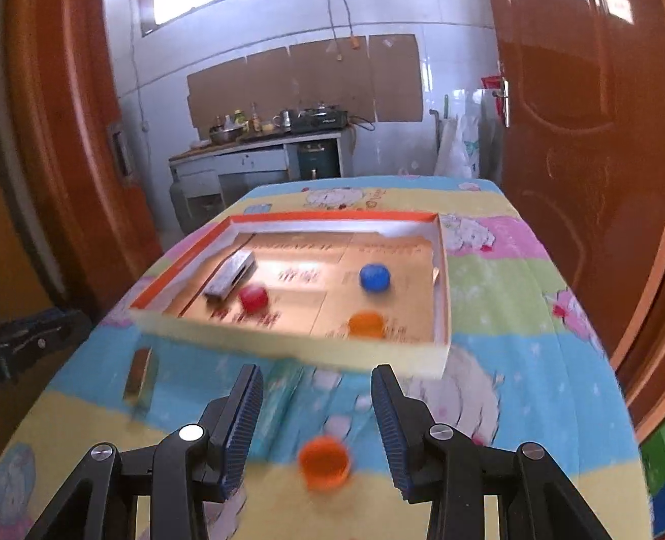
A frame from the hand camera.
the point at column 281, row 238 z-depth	0.43 metres.
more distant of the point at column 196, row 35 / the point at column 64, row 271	The point at column 196, row 35.
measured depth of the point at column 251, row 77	2.00 metres.
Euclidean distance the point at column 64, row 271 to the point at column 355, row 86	2.14 metres.
